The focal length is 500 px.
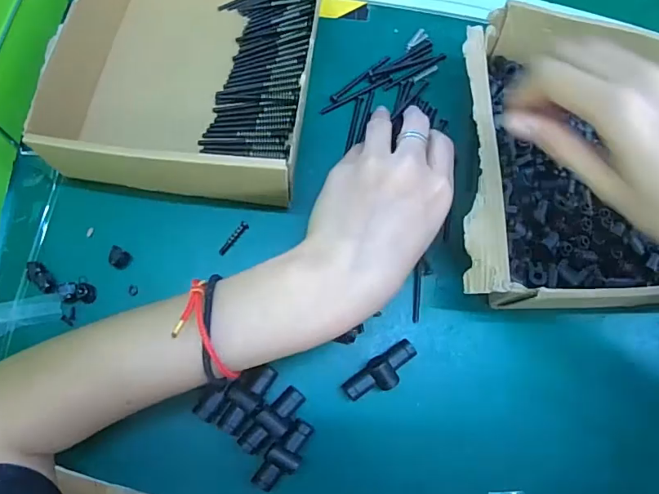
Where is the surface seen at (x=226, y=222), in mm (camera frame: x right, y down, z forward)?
(-69, -16, 333)

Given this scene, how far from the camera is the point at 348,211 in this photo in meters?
0.261

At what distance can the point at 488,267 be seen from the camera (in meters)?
0.279

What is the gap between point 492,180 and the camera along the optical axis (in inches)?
11.54

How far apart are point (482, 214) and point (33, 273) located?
0.298 metres

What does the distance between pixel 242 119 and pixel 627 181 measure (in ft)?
0.838

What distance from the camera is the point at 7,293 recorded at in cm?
30.8

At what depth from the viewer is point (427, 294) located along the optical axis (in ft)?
1.075

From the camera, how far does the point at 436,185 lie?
26.9 cm

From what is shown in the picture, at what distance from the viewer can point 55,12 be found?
0.340m

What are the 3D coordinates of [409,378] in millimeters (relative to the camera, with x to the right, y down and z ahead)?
(51, 87, 317)

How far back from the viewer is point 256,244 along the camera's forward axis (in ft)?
1.087

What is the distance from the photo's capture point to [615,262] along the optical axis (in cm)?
31.3

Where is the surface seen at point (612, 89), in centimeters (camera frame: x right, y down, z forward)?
(11.9, -6.2, 17.8)

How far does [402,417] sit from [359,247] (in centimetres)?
12.8

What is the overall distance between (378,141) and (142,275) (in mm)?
178

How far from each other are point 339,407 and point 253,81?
0.238m
